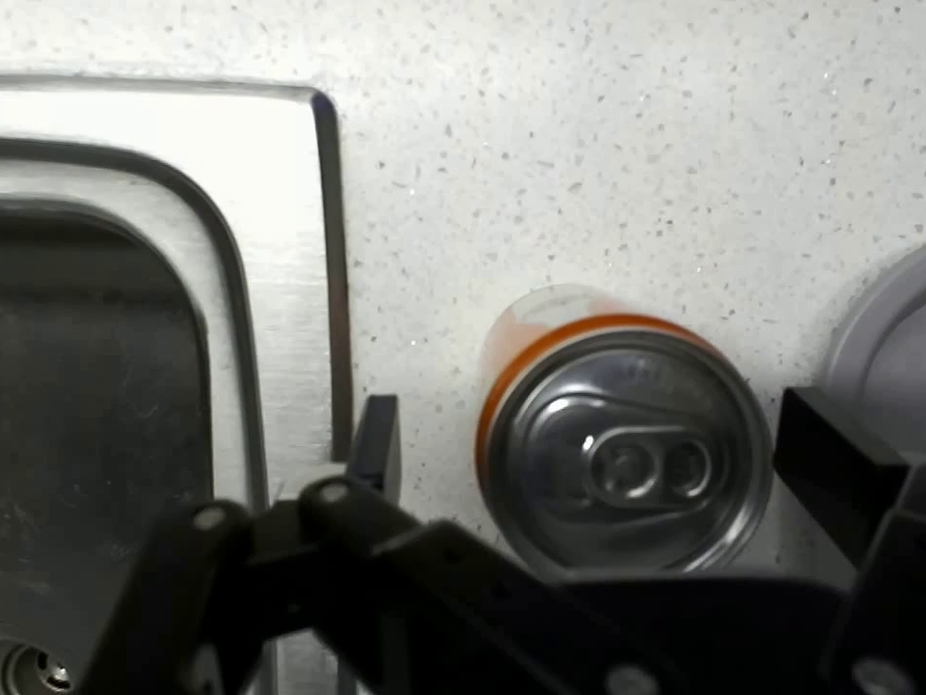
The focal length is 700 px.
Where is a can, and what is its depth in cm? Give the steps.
Location: (624, 440)
Edges: (477, 429), (767, 429)
Apparent span = 767 − 477 = 290 px
True span ≈ 5.5 cm
Distance from the camera = focal length × true span ÷ apparent span = 700 × 5.5 ÷ 290 = 13.3 cm
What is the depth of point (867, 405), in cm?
23.1
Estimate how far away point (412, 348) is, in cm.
23.6
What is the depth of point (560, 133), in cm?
22.5
